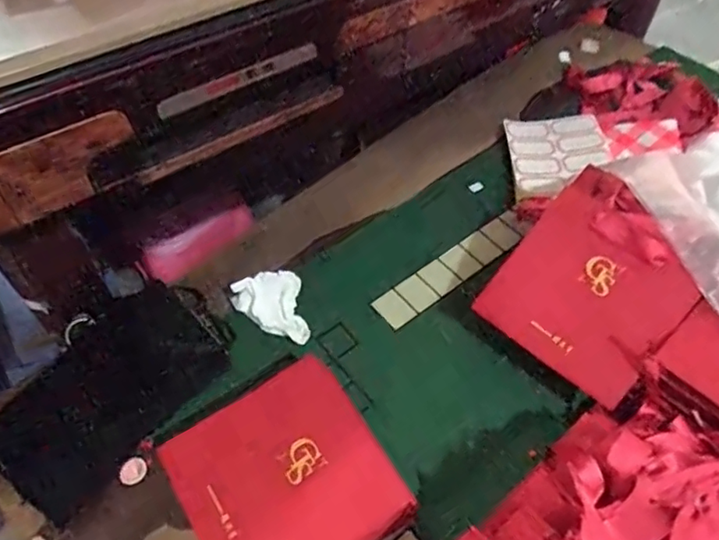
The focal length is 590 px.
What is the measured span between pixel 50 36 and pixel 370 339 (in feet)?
1.17

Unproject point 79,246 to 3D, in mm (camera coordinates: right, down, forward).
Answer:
(-248, -20, 519)

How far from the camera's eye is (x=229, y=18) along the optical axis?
449mm

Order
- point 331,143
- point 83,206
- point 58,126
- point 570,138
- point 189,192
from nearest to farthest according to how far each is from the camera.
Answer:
point 58,126
point 83,206
point 189,192
point 331,143
point 570,138

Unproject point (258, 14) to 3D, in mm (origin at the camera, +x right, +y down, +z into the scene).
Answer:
(-79, -200, 461)

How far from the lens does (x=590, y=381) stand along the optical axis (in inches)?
18.89

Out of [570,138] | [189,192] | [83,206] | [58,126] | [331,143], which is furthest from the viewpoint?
[570,138]

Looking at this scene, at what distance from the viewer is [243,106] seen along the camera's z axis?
1.657 feet

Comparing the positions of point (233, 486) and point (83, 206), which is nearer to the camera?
point (233, 486)

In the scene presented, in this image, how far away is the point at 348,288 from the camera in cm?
58.0

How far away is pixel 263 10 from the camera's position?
0.46 m

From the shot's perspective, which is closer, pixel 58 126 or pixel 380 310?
pixel 58 126

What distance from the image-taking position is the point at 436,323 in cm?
57.2

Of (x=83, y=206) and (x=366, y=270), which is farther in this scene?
(x=366, y=270)

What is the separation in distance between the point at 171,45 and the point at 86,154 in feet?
0.34

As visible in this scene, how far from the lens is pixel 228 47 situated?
1.511 feet

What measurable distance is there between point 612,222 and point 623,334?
9.5 cm

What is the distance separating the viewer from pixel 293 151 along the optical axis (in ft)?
1.94

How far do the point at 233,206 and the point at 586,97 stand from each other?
47.8 cm

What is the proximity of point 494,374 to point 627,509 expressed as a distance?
0.18 metres

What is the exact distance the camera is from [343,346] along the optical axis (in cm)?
55.3

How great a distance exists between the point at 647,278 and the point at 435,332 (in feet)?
0.62

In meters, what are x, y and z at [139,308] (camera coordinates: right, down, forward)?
(-0.224, 0.039, 0.599)
